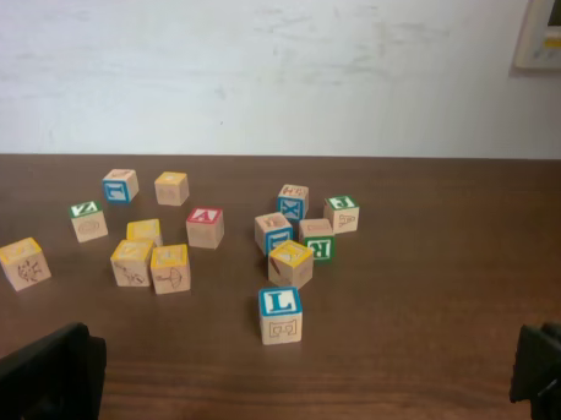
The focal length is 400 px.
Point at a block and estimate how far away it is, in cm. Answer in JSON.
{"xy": [25, 265], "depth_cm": 35.3}
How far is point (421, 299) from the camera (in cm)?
35.3
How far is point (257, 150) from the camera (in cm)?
63.0
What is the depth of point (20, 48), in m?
0.550
